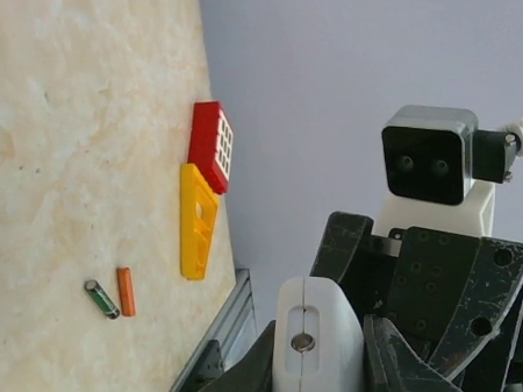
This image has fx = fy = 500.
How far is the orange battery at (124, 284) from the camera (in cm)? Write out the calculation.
Actual size ≈ 4.3 cm
Endpoints: (123, 267), (128, 316)
Apparent size = √((128 − 123)² + (316 − 267)²) = 49 px
Distance = focal length × actual size / apparent size = 500 × 4.3 / 49 = 43.9 cm
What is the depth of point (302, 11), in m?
0.700
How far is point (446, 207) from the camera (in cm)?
25.2
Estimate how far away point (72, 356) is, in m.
0.366
